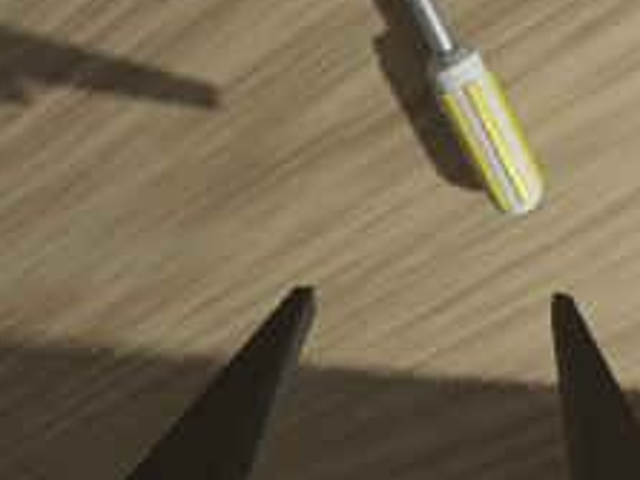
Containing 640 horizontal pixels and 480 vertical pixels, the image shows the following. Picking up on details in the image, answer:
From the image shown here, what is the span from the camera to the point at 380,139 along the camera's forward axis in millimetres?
208

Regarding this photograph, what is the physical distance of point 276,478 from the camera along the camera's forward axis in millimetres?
313

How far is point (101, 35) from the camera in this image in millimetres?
212

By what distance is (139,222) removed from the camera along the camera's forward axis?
25.1 centimetres

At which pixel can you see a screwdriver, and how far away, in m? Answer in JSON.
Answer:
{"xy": [452, 61], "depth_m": 0.169}
